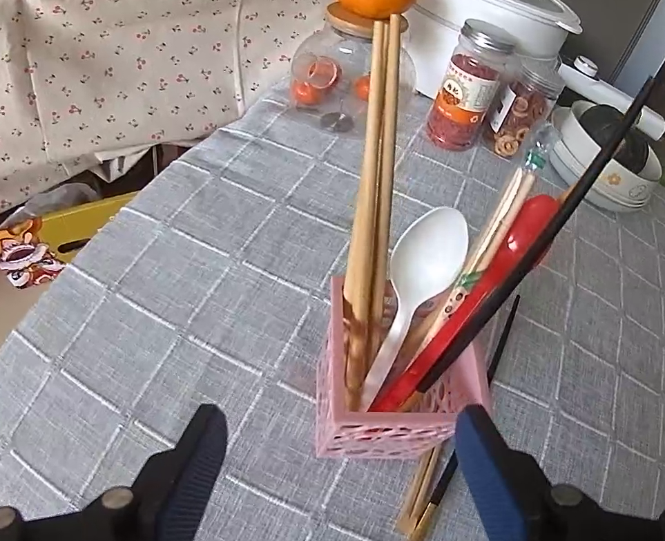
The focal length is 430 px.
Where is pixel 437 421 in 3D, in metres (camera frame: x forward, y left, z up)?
(0.179, -0.047, -0.068)

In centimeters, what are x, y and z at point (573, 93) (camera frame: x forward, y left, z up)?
(50.5, -34.4, 26.3)

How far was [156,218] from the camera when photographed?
33.5 cm

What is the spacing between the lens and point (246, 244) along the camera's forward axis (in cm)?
33.3

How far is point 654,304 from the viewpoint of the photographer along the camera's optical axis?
381 millimetres

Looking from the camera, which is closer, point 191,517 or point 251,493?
point 191,517

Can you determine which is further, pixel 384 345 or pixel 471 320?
pixel 384 345

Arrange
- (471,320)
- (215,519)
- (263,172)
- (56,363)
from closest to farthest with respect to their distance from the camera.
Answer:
1. (471,320)
2. (215,519)
3. (56,363)
4. (263,172)

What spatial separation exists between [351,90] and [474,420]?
0.412 m

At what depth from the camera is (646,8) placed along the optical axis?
0.488m

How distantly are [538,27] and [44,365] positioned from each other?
56.4 cm

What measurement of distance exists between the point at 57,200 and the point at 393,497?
52.4 cm

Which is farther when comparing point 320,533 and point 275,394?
point 275,394

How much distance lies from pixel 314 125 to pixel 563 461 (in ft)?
1.308

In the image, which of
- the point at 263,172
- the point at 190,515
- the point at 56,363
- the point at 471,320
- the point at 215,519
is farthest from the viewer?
the point at 263,172

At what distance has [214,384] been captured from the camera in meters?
0.265

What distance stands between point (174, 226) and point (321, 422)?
19.9cm

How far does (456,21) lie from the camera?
1.316 ft

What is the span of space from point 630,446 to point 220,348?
0.350 metres

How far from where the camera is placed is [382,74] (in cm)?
15.8

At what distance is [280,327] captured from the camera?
0.297 metres

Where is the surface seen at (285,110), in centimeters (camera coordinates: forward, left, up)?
(44.4, 5.2, 17.6)

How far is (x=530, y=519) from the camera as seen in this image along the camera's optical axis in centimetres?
6.5
